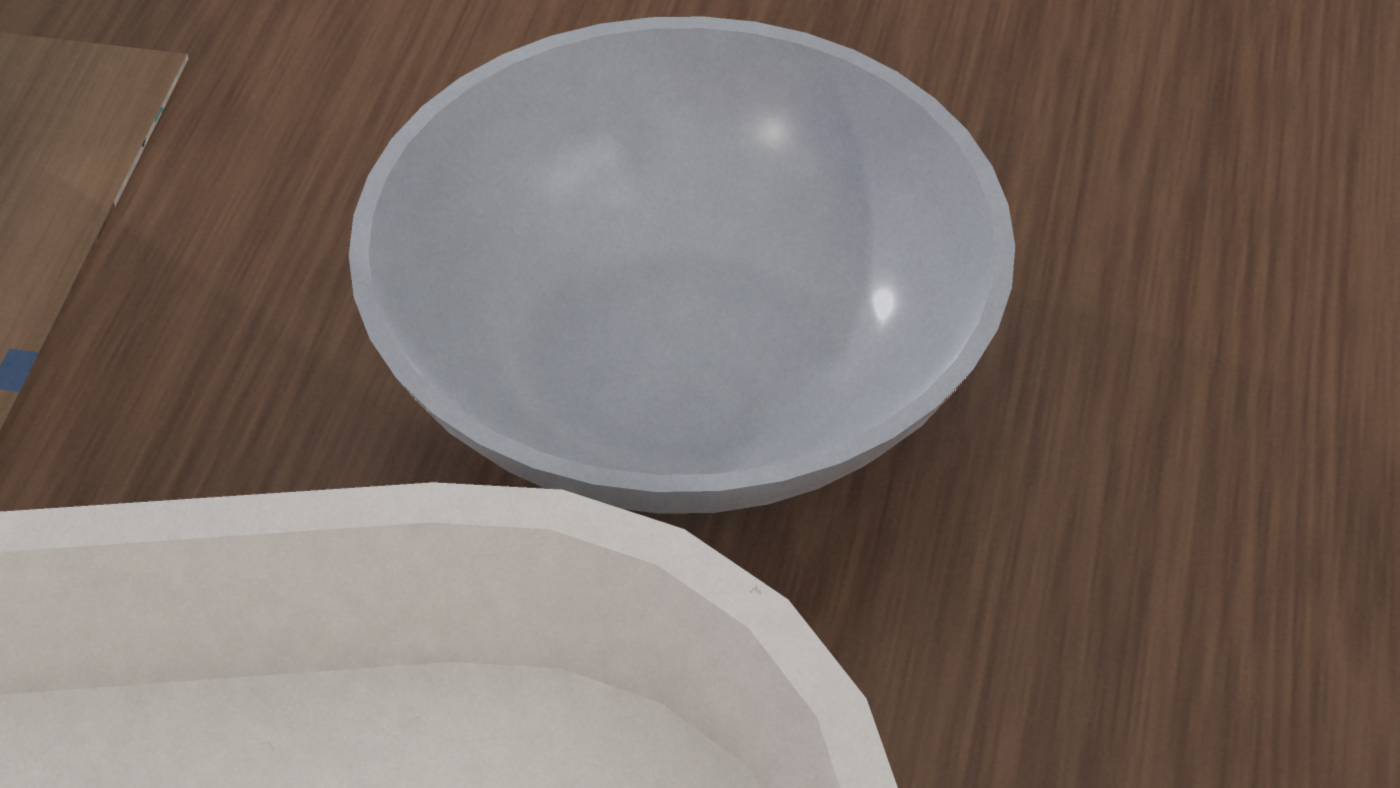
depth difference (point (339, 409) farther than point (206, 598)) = 5 centimeters
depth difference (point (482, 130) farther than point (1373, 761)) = 5 centimeters
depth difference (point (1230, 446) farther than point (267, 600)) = 5 centimeters
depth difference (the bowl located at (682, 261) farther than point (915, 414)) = 6 centimeters
